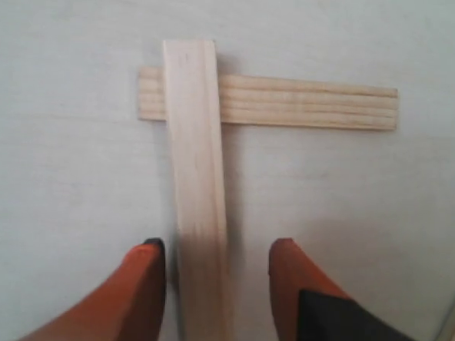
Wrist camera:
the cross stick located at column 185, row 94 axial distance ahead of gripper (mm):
25
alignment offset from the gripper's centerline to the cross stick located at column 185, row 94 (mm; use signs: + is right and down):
[-12, -50]
